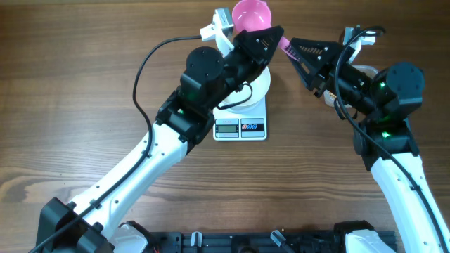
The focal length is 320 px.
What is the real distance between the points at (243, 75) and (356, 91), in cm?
19.3
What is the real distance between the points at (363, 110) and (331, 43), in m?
0.128
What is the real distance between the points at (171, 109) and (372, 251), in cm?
44.6
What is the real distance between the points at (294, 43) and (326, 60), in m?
0.066
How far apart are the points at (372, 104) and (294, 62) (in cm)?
15.6
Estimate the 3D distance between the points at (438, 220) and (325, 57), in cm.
29.9
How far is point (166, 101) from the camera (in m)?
0.538
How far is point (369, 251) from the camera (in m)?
0.591
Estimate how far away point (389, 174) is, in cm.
48.7
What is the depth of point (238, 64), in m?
0.543
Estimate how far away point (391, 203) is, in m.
0.493
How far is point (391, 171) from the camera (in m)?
0.486
